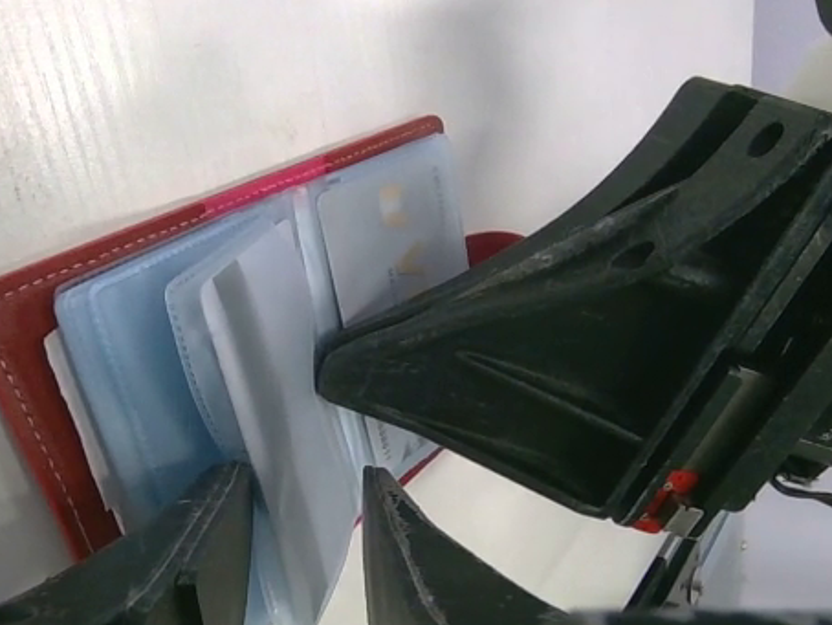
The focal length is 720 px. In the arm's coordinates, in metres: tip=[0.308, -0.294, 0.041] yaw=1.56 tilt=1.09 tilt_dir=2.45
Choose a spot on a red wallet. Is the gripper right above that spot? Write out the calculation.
Red wallet: pixel (10, 341)
Going straight down, the gripper lands at: (201, 453)
Gap right in the picture ≈ -0.046 m
Gap up in the picture ≈ 0.029 m
Picture right, in the arm's axes = (cos(yaw), sin(yaw)) = (cos(1.56), sin(1.56)) = (0.011, 1.000)
Picture up, in the arm's axes = (-sin(yaw), cos(yaw)) = (-1.000, 0.011)
Move = gap right · picture right + gap up · picture up = -0.046 · (0.011, 1.000) + 0.029 · (-1.000, 0.011) = (-0.030, -0.046) m
Target = tip + move = (0.308, -0.294) + (-0.030, -0.046) = (0.278, -0.340) m
Distance to move = √((-0.030)² + (-0.046)²) = 0.055 m
Lined up (within 0.02 m)? 0.055 ≥ 0.02, so no
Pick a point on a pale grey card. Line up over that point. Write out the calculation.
Pale grey card: pixel (284, 407)
Going straight down, the gripper lands at: (201, 453)
Gap right in the picture ≈ 0.012 m
Gap up in the picture ≈ 0.011 m
Picture right, in the arm's axes = (cos(yaw), sin(yaw)) = (cos(1.56), sin(1.56)) = (0.011, 1.000)
Picture up, in the arm's axes = (-sin(yaw), cos(yaw)) = (-1.000, 0.011)
Move = gap right · picture right + gap up · picture up = 0.012 · (0.011, 1.000) + 0.011 · (-1.000, 0.011) = (-0.011, 0.012) m
Target = tip + move = (0.308, -0.294) + (-0.011, 0.012) = (0.297, -0.282) m
Distance to move = √((-0.011)² + 0.012²) = 0.016 m
Lined up already (within 0.02 m)? 0.016 < 0.02, so yes
